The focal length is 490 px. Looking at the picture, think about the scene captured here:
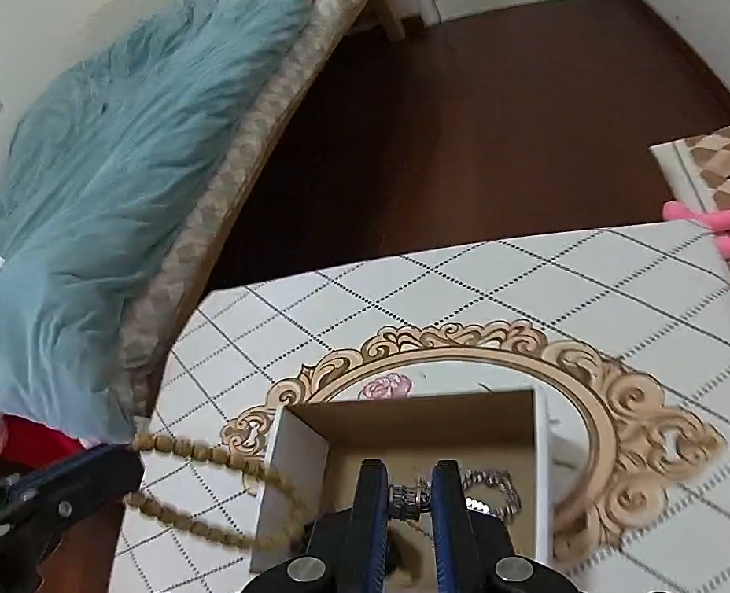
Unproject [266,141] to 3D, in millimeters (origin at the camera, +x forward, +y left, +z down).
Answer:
(929, 200, -314)

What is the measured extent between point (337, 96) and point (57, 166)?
112.5cm

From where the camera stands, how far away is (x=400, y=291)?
44.4cm

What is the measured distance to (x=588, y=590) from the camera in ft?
0.750

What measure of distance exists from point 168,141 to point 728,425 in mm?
818

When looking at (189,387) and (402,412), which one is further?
(189,387)

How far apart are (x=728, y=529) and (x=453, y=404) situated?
7.80 inches

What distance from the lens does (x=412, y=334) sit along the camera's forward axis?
40.7 cm

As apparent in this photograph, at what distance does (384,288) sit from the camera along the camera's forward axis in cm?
45.6

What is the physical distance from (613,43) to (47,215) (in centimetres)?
182.5

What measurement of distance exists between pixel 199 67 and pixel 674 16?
1.469m

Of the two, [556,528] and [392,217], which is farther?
[392,217]

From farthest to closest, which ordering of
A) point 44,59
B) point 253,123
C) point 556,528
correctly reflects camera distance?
point 44,59, point 253,123, point 556,528

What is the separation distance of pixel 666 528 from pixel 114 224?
69.8 centimetres

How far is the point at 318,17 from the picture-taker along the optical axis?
1.239 meters

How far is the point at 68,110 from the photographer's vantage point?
1.601m

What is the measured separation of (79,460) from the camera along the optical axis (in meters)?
0.141

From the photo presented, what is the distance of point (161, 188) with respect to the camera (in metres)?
0.680

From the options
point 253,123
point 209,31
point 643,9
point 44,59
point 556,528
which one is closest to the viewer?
point 556,528

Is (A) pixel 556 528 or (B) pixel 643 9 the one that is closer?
(A) pixel 556 528

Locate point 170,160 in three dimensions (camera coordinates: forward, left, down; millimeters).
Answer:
(710, 311, -220)

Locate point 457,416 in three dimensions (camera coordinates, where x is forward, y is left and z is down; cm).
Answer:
(29.7, -5.8, 7.6)

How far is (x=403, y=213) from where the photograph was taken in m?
1.237
